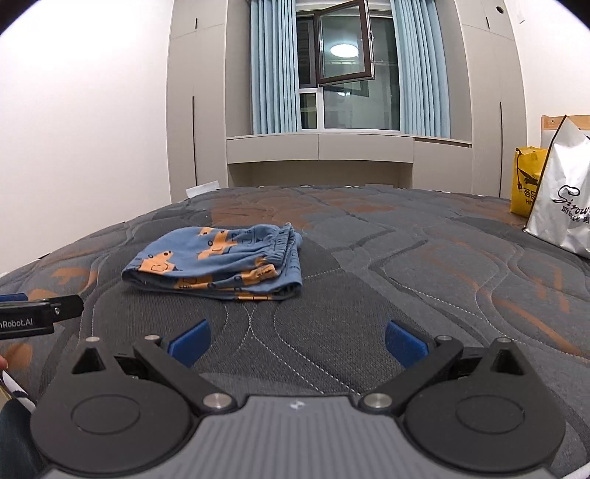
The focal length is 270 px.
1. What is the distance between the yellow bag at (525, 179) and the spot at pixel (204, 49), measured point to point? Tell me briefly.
Roughly 217.5 cm.
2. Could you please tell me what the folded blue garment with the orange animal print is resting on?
It is resting on the dark grey quilted bedding.
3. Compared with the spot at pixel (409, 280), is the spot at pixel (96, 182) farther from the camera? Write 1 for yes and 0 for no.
1
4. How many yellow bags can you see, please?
There is one yellow bag.
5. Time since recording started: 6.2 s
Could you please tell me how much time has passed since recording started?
6.2 s have passed since recording started.
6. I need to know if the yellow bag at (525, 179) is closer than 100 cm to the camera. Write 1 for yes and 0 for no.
1
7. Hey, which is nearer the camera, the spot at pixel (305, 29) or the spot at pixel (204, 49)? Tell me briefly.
Should be the spot at pixel (204, 49).
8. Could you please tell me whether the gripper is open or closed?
The gripper is open.
